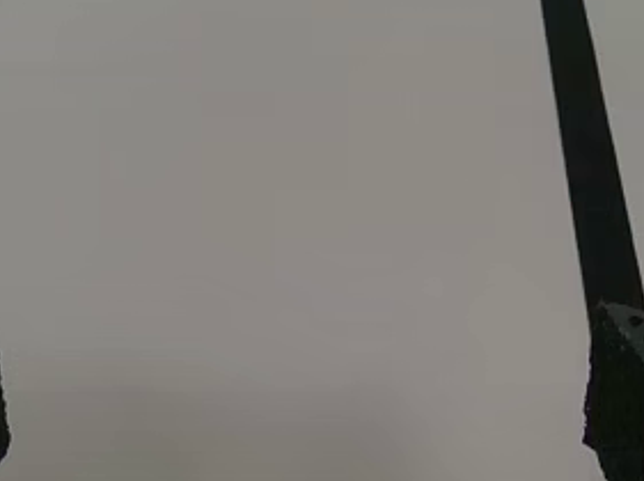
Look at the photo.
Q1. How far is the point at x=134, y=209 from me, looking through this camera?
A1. 40.7 centimetres.

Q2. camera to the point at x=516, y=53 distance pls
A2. 48.3 centimetres.

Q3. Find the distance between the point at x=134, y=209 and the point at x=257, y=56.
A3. 12.6 centimetres.

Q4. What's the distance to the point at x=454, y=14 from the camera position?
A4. 51.1 centimetres.

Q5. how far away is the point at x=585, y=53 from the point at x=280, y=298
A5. 22.7 centimetres.

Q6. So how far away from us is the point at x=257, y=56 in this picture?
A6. 48.8 centimetres.

